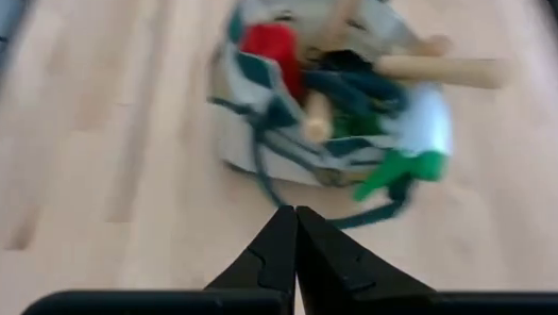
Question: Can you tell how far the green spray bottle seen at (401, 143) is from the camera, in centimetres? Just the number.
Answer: 24

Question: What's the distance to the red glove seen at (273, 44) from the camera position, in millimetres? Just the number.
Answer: 271

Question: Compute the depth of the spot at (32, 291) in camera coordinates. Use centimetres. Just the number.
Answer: 30

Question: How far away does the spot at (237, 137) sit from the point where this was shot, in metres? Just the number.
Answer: 0.31

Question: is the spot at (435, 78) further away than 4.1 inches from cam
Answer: yes

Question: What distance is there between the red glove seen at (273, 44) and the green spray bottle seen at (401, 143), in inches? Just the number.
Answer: 5

